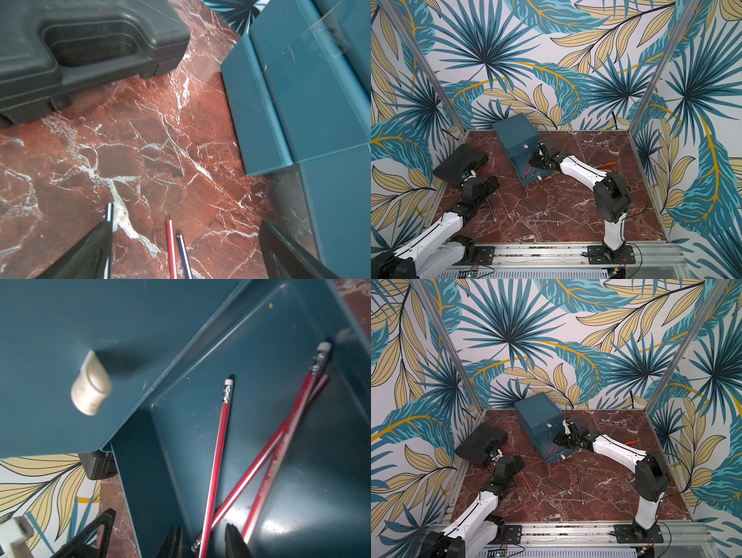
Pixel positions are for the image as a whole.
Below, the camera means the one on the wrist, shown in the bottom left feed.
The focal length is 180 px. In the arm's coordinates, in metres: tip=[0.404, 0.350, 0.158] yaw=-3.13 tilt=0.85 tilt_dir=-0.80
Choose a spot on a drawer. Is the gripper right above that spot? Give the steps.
Drawer: at (37, 347)
Where the gripper would land: (248, 509)
Offset right in the picture ≈ -0.025 m
Offset up in the picture ≈ 0.076 m
Picture right, in the arm's axes = (cos(yaw), sin(yaw)) = (cos(-3.13), sin(-3.13)) = (-1.000, -0.012)
Picture up, in the arm's axes = (-sin(yaw), cos(yaw)) = (0.012, -1.000)
Move = offset right · picture right + offset up · picture up = -0.025 · (-1.000, -0.012) + 0.076 · (0.012, -1.000) = (0.026, -0.076) m
Goal = tip + move = (0.404, 0.350) + (0.026, -0.076) = (0.430, 0.274) m
Length of the move = √(0.026² + (-0.076)²) = 0.080 m
Lined up (within 0.02 m)? 0.080 ≥ 0.02, so no
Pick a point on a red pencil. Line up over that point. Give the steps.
Red pencil: at (217, 453)
Where the gripper would land: (248, 509)
Offset right in the picture ≈ -0.028 m
Offset up in the picture ≈ 0.041 m
Picture right, in the arm's axes = (cos(yaw), sin(yaw)) = (cos(-3.13), sin(-3.13)) = (-1.000, -0.012)
Picture up, in the arm's axes = (-sin(yaw), cos(yaw)) = (0.012, -1.000)
Move = offset right · picture right + offset up · picture up = -0.028 · (-1.000, -0.012) + 0.041 · (0.012, -1.000) = (0.028, -0.041) m
Goal = tip + move = (0.404, 0.350) + (0.028, -0.041) = (0.432, 0.309) m
Length of the move = √(0.028² + (-0.041)²) = 0.050 m
Lined up before the move (within 0.02 m)? 0.050 ≥ 0.02, so no
